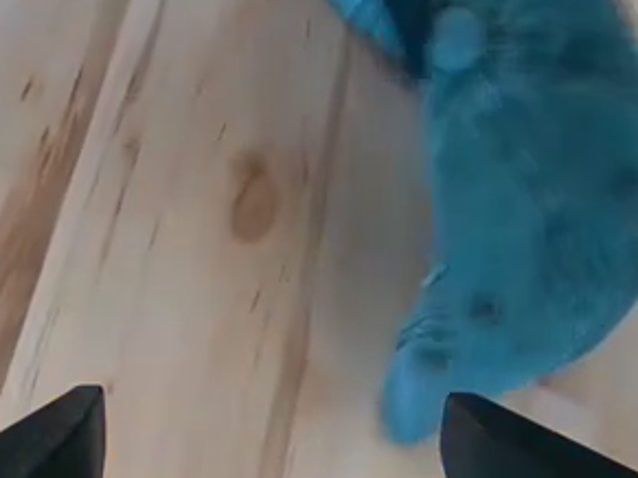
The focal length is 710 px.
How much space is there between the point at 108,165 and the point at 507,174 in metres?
0.123

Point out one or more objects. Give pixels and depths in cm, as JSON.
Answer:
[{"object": "grey hat", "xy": [518, 165], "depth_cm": 21.2}]

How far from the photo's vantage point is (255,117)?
0.272m

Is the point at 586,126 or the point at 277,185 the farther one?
the point at 277,185

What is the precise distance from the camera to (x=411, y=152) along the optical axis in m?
0.320

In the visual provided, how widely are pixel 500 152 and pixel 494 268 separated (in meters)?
0.033

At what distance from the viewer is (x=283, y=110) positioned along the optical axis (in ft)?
0.924

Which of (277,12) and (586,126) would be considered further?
(277,12)

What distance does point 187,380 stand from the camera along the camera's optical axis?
0.226 meters

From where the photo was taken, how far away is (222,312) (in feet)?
0.790

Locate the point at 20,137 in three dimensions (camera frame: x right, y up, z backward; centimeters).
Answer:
(-9.2, 3.2, -21.3)

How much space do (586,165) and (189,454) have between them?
0.147 metres

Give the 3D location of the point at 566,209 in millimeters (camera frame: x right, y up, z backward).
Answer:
(70, 8, -216)

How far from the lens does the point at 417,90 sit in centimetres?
33.3

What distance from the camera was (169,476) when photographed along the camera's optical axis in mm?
213

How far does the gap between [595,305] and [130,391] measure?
143 millimetres

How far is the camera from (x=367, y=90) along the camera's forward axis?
313 millimetres
